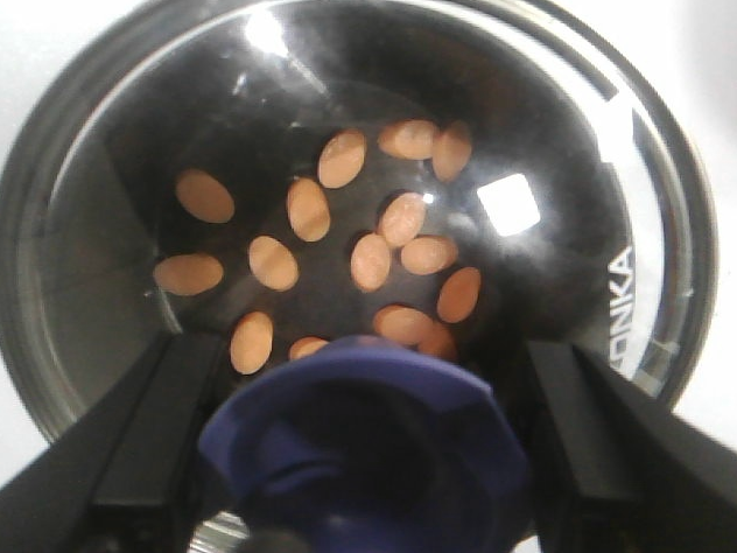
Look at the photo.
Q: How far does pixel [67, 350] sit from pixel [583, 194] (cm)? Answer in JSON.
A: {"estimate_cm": 18.1}
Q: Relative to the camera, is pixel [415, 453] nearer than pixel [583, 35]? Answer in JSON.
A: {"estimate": true}
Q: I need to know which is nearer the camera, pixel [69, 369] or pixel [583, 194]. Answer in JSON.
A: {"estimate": "pixel [69, 369]"}
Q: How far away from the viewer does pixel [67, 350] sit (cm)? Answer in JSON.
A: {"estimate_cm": 16.1}
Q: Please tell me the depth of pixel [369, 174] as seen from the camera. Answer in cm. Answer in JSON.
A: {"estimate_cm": 23.2}
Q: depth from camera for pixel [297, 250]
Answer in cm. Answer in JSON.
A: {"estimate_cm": 23.6}
